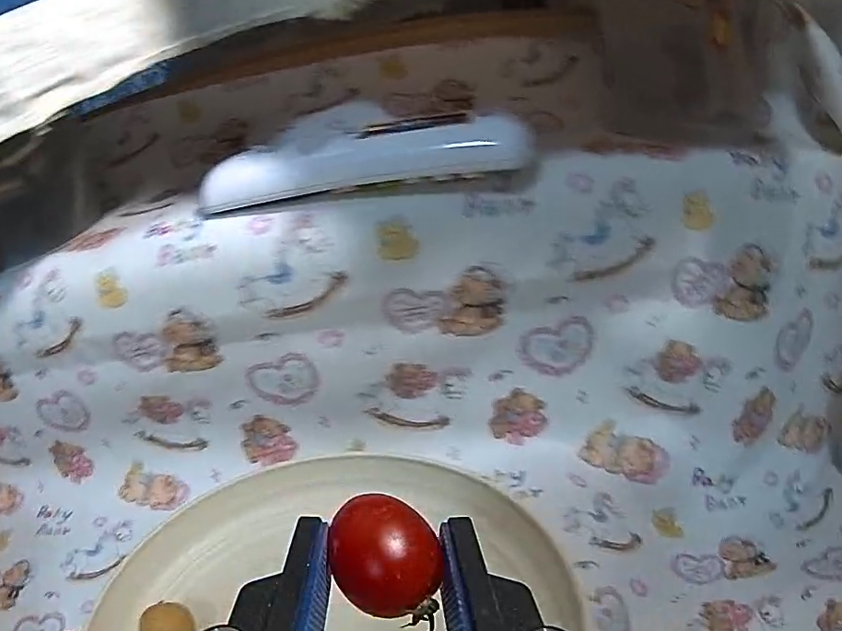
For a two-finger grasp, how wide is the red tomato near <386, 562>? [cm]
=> 2.7 cm.
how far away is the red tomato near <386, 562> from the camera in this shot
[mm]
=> 109 mm.
